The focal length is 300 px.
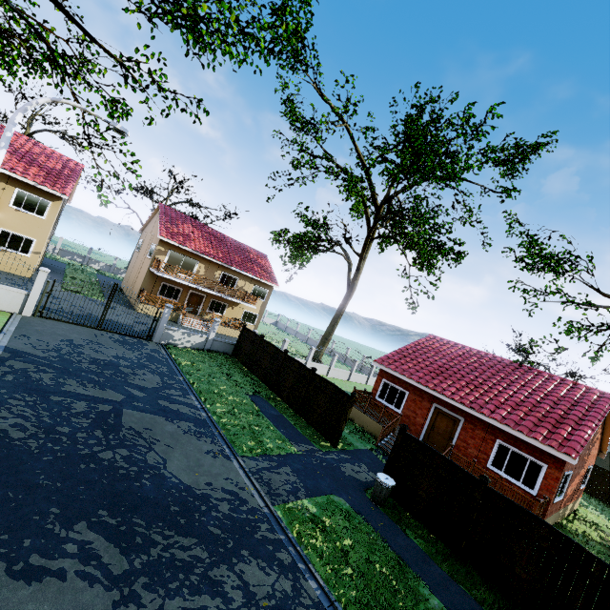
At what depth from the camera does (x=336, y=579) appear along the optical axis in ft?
22.9

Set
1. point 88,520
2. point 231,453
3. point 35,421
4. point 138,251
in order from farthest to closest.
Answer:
point 138,251, point 231,453, point 35,421, point 88,520

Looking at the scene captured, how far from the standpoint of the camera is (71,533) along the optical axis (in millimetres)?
5719

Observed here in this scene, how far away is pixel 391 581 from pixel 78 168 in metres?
33.7

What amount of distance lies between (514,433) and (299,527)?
437 inches

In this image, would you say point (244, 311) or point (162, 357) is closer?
point (162, 357)

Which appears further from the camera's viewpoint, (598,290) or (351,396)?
(598,290)

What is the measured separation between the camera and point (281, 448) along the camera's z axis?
1185cm

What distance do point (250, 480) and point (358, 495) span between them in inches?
159

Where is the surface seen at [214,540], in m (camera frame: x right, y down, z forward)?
(-2.00, 5.24, 6.77)

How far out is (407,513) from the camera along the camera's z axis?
10719 millimetres

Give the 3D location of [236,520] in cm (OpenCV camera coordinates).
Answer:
(-169, 537, 758)

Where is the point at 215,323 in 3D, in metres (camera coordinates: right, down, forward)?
(-6.26, 1.31, 21.42)

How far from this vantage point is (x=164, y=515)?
6.91 meters

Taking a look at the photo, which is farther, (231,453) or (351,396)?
(351,396)

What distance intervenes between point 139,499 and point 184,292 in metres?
24.7

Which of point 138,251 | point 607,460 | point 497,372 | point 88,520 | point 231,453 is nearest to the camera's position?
point 88,520

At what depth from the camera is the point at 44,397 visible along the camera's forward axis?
9.38m

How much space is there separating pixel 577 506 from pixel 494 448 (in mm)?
10240

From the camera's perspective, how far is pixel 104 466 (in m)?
7.62

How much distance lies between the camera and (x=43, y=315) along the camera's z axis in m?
16.0

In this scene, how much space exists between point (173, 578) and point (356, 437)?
11.6 metres

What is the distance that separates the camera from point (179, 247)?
93.6 ft
